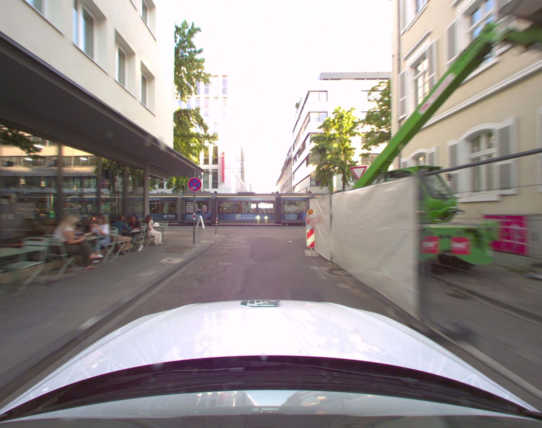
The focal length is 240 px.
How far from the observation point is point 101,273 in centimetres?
544

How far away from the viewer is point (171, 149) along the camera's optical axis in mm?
8699

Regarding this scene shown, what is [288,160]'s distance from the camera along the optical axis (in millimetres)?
57738

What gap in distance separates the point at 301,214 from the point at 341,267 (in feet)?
62.3

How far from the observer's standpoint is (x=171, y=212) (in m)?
24.2

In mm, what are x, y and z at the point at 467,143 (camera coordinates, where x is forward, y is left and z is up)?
(8456, -6523, 2338)

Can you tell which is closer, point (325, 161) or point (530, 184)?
point (530, 184)

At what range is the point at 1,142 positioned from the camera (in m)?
4.25

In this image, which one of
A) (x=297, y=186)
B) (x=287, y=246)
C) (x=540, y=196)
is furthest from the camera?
(x=297, y=186)

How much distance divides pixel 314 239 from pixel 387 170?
327cm

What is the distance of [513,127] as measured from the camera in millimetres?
6785

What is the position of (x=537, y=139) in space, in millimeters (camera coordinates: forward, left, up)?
(6199, -6399, 1775)

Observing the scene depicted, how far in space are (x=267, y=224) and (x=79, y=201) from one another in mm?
19956

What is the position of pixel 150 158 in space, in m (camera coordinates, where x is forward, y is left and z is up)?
(9.29, 4.78, 2.17)

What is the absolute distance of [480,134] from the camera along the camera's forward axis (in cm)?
802

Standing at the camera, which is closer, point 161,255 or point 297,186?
point 161,255

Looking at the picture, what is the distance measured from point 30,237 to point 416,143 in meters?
13.5

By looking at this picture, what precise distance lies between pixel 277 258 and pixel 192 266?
2.73 m

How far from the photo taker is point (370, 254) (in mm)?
4130

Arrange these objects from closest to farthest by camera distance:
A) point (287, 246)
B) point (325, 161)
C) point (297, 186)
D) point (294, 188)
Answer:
point (287, 246), point (325, 161), point (297, 186), point (294, 188)

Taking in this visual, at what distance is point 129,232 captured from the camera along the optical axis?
7.43 meters

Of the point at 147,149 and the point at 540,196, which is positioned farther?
the point at 147,149

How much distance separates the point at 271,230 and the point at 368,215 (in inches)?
589
